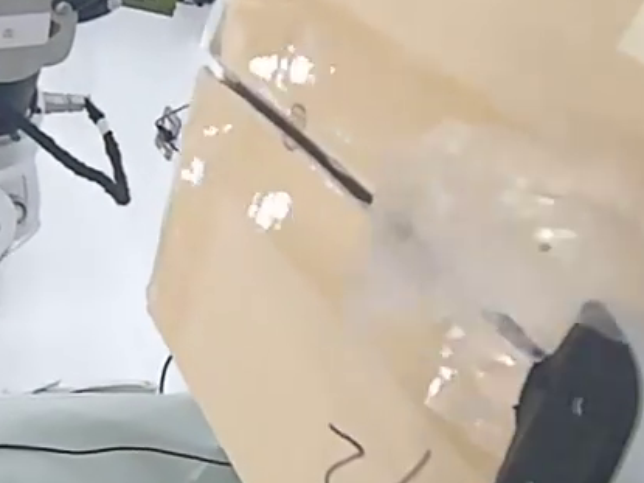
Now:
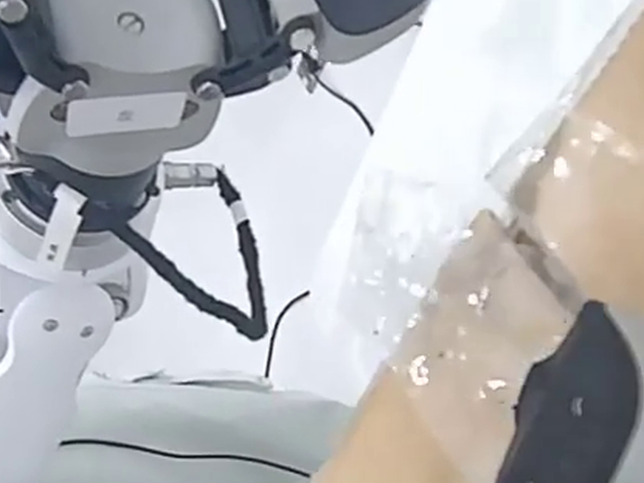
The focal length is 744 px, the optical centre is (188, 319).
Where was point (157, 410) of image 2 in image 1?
[56, 415]
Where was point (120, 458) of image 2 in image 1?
[26, 461]
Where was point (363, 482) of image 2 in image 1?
[185, 267]
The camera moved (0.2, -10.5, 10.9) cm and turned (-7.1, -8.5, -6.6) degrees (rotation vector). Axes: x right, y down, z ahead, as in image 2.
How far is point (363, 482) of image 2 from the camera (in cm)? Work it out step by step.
Match in image 1: (185, 267)
Lens distortion: small
With the camera's turn undone = (185, 267) rotated by (7.1, 8.5, 6.6) degrees = (309, 178)
Disparity in y = 178 - 482 = -304 px
Pixels from centre = 178 - 319 = -141 px
Depth = (focal length * move down - pixels from centre * move ahead) / disparity = (744 * (-10.5) - (-141) * 10.9) / (-304) = (-7812 - (-1536.9)) / (-304) = -6275.1 / (-304) = 20.6 cm
